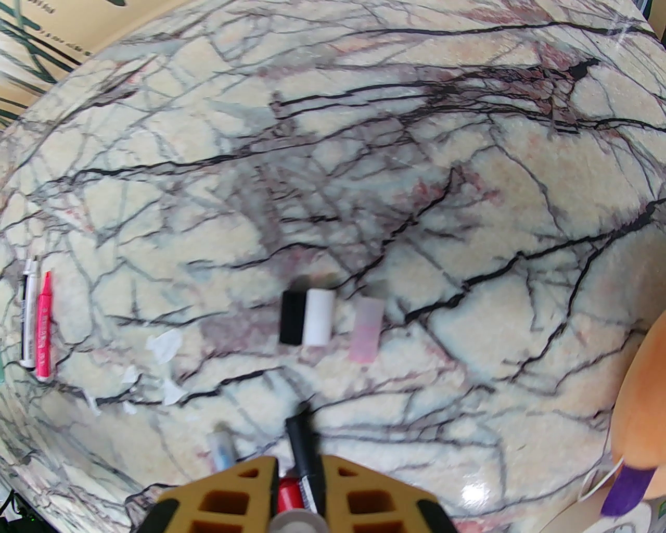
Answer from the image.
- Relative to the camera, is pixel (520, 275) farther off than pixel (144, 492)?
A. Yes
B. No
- B
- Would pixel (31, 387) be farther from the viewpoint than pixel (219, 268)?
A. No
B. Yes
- B
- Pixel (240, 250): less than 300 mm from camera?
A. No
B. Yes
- B
